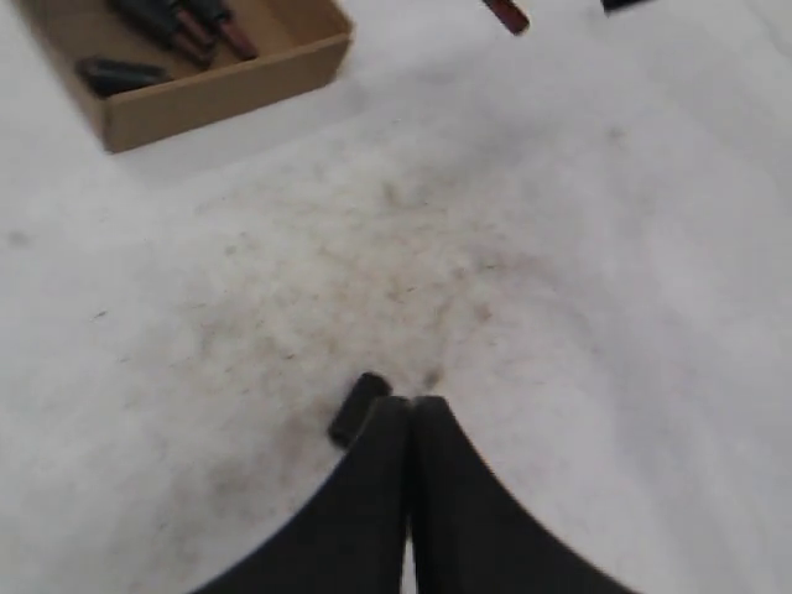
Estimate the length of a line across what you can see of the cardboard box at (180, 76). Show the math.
Real size: about 16.0 cm
Edge pixels: (60, 76), (334, 76)
Apparent size = 334 - 60 = 274 px
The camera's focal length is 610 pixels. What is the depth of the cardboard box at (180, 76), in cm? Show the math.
Distance from the camera = focal length * real size / apparent size = 610 * 16.0 / 274 = 35.6 cm
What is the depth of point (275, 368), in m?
0.299
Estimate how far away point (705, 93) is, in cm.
57.1
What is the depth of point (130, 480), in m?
0.254
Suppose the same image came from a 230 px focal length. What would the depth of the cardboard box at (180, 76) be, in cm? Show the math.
Distance from the camera = focal length * real size / apparent size = 230 * 16.0 / 274 = 13.4 cm
